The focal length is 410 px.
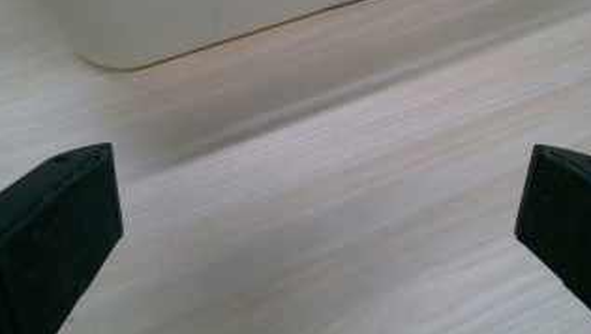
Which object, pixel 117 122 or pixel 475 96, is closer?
pixel 117 122

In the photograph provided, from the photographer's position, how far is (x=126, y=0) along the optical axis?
12.8 cm

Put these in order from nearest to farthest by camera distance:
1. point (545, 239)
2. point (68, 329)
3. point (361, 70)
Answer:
point (545, 239)
point (68, 329)
point (361, 70)

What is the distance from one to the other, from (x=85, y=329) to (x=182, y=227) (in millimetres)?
47

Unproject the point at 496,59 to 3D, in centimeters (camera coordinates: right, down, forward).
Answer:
(10.0, -5.4, 20.2)

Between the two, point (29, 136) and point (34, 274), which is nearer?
point (34, 274)

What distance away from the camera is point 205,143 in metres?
0.168

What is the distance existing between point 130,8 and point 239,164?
70mm

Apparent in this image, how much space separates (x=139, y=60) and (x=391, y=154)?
113 mm

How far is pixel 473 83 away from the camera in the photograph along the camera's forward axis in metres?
0.196

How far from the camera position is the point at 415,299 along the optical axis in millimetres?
161

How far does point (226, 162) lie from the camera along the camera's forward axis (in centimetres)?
16.7

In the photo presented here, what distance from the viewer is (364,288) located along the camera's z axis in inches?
6.28

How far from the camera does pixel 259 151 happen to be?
170mm

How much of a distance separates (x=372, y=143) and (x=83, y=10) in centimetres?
12.0

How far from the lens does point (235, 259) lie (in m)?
0.156

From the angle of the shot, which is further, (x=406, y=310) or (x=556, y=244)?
(x=406, y=310)

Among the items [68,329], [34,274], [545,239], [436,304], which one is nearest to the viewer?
[34,274]

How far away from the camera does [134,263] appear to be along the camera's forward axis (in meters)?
0.150

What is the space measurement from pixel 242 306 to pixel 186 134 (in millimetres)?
72

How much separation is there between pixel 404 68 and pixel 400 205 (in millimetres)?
66

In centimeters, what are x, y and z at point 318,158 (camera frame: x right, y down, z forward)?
(1.0, -0.4, 17.3)

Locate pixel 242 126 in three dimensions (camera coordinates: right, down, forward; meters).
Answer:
(-0.022, -0.017, 0.172)
